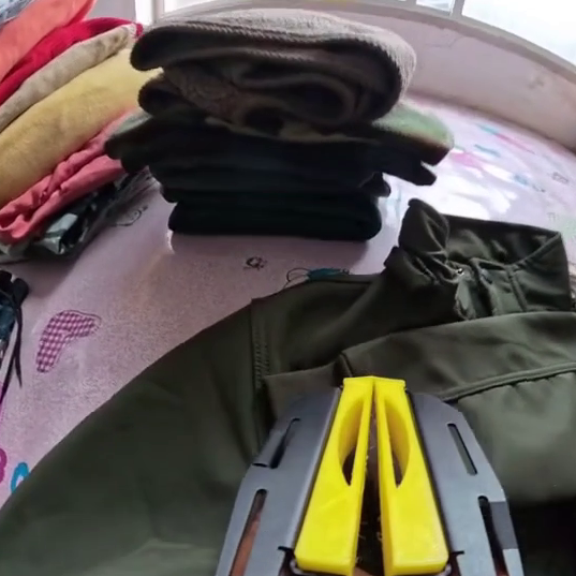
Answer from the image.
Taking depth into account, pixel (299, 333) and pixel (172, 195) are 11.3 in apart.
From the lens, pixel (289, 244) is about 16.6 in away.
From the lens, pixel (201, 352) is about 10.0 in away.
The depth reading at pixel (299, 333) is 10.4 in.
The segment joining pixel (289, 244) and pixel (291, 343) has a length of 7.8 in.
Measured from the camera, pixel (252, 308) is 10.8 in away.
